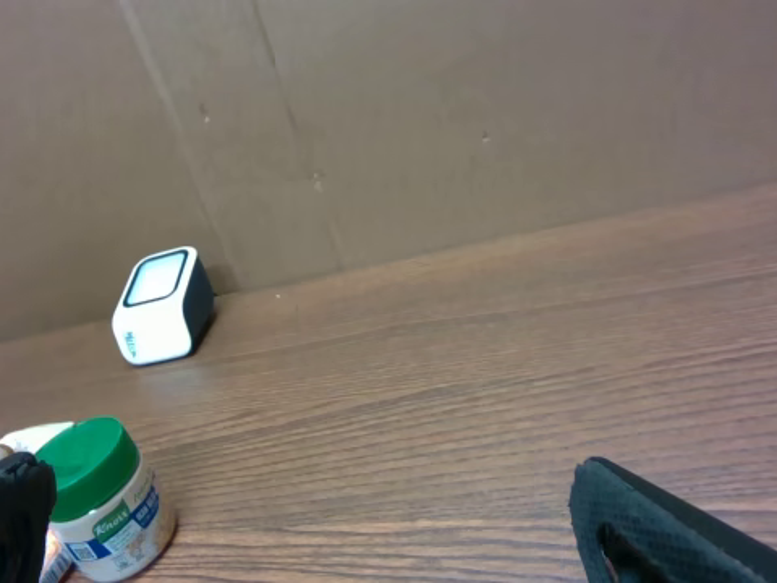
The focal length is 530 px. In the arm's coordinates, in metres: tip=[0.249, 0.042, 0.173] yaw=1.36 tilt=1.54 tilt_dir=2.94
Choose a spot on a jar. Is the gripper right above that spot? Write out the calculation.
Jar: pixel (112, 519)
Going straight down, the gripper lands: below the picture
Error right in the picture ≈ -0.174 m
Error up in the picture ≈ 0.145 m
Picture right, in the arm's axes = (cos(yaw), sin(yaw)) = (cos(1.36), sin(1.36)) = (0.209, 0.978)
Picture up, in the arm's axes = (-sin(yaw), cos(yaw)) = (-0.978, 0.209)
Move = error right × picture right + error up × picture up = -0.174 × (0.209, 0.978) + 0.145 × (-0.978, 0.209) = (-0.178, -0.140) m
New position = tip + move = (0.249, 0.042) + (-0.178, -0.140) = (0.071, -0.098) m
Length of the move = √((-0.178)² + (-0.140)²) = 0.226 m
Lined up (within 0.02 m)? 0.226 ≥ 0.02, so no
